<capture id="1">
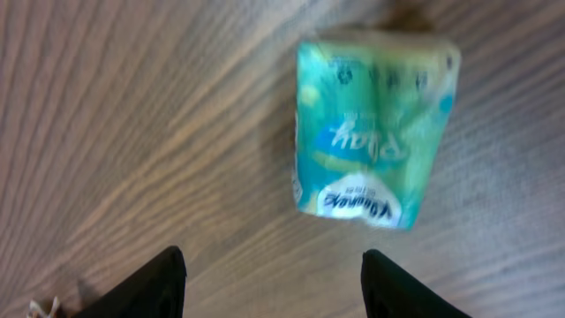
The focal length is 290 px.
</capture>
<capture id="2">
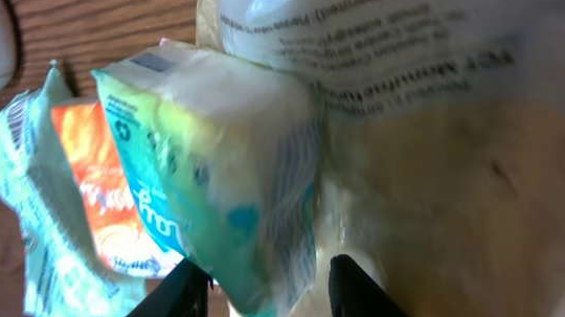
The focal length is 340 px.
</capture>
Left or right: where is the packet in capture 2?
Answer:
Left
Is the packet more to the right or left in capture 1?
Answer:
Right
